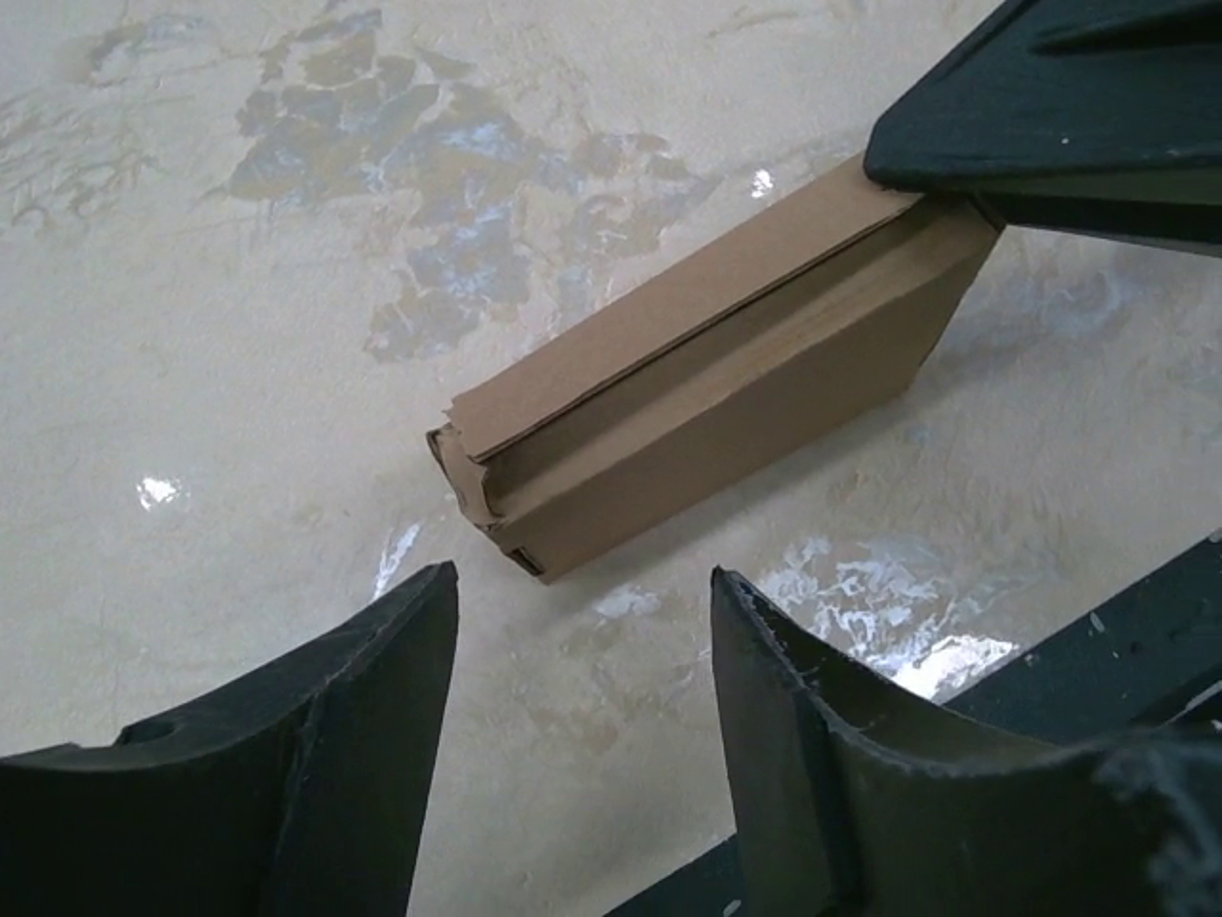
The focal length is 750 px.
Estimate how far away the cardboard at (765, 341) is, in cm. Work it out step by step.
True size: about 12.7 cm
Opposite edges: (470, 519), (979, 213)
Size in pixels = sqrt((979 - 470)^2 + (519 - 213)^2) = 594 px
Depth = focal length * true size / size in pixels = 750 * 12.7 / 594 = 16.0 cm
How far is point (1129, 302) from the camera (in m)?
0.24
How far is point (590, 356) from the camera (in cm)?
15.2
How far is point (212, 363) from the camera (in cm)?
24.6
